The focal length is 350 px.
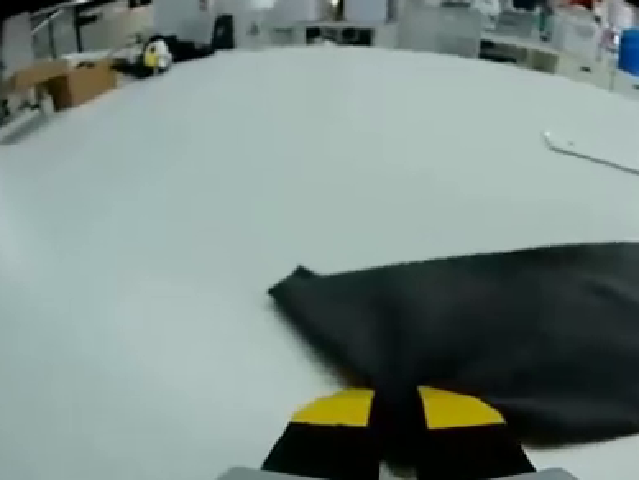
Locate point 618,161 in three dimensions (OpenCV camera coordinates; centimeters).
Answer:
(32.4, -9.1, 27.4)

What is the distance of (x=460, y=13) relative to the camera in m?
1.331

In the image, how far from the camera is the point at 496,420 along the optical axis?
7.6 cm

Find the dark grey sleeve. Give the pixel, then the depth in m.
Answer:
(511,323), 0.128 m

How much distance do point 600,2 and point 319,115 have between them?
22.939 feet

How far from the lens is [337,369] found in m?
0.134

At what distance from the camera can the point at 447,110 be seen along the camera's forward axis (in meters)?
0.383

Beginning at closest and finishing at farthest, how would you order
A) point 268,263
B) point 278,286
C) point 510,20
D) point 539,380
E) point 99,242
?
1. point 539,380
2. point 278,286
3. point 268,263
4. point 99,242
5. point 510,20

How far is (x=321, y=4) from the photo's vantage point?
1.993 metres

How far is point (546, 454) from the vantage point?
8.9 cm

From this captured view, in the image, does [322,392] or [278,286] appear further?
[278,286]

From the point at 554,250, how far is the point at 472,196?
0.247 feet

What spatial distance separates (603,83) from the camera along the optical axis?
1.460 metres

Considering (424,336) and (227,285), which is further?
(227,285)

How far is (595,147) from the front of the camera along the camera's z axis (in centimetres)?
30.2

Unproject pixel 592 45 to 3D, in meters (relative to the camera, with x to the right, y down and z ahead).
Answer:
(1.588, -1.239, 1.398)

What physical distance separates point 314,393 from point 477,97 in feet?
1.545

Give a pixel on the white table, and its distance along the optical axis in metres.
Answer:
(101, 217), 0.244 metres

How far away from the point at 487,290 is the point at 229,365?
4.70 inches
